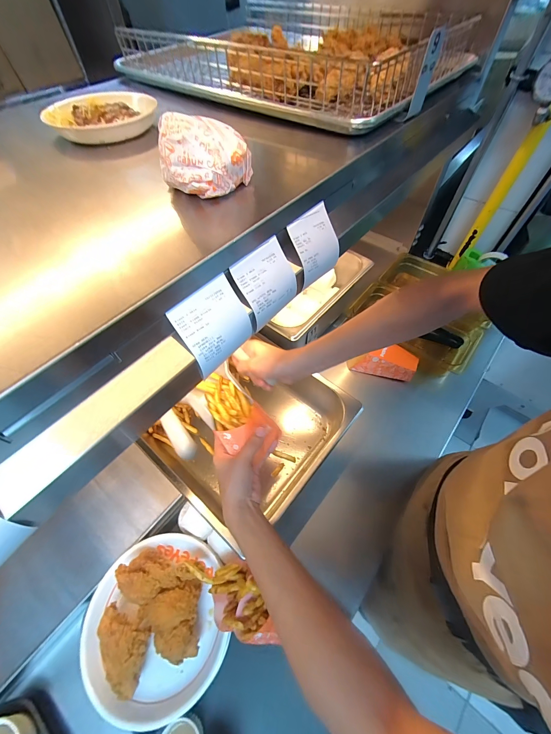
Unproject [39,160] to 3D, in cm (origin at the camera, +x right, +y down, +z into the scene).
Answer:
(-36.5, -32.0, 44.2)

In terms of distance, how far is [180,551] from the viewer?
505 millimetres

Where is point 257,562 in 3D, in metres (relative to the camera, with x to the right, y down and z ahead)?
(-0.021, 0.231, 0.336)

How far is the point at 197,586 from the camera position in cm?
44.8

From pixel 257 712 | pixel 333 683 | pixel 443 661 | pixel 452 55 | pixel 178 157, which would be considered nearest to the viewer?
pixel 333 683

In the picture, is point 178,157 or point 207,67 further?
point 207,67

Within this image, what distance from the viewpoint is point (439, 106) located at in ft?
1.718

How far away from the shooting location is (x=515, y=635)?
0.675 ft

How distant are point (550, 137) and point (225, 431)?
1005mm

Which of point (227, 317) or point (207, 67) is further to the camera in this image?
point (207, 67)

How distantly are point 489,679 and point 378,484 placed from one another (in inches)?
13.27

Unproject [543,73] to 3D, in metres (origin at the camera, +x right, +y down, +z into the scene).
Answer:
(0.484, -0.529, 0.513)

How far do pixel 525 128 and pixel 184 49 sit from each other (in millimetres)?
831

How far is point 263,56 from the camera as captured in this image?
453 millimetres

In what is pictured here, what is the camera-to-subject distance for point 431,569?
375mm

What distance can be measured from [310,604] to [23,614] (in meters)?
0.498

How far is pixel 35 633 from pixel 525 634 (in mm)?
643

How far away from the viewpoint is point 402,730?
0.745ft

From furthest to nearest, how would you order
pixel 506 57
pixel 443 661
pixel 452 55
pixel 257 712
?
pixel 506 57
pixel 452 55
pixel 257 712
pixel 443 661

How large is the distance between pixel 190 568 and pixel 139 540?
0.415 feet

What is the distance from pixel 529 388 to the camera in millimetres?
1120

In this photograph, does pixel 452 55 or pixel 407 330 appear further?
pixel 452 55

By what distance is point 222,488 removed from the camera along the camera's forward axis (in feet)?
1.324
